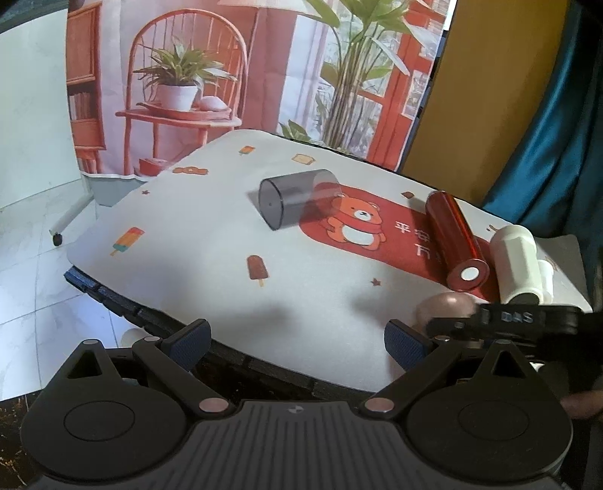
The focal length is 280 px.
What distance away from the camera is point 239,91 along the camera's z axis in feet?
2.318

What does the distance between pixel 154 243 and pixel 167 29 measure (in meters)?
0.725

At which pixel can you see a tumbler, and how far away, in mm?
(298,198), 344 mm

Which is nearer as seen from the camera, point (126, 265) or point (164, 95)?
point (126, 265)

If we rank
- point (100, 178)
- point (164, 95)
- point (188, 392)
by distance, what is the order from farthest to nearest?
point (100, 178), point (164, 95), point (188, 392)

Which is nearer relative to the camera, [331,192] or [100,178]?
[331,192]

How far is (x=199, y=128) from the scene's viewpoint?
78.0cm

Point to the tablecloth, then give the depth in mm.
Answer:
(211,264), 303 mm

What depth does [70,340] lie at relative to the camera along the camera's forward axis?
623 mm

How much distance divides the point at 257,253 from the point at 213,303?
87 millimetres

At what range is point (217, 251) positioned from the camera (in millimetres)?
319

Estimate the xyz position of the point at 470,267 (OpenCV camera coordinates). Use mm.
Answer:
(229, 15, 324)

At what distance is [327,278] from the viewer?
0.322 meters

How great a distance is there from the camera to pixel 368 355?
0.848 ft

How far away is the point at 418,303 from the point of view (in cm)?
32.0

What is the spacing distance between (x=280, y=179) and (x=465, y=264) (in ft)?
0.871

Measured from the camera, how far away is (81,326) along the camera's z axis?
2.190ft

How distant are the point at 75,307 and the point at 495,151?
130.4 centimetres

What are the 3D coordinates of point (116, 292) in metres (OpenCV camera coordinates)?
(-0.189, 0.038, 0.248)
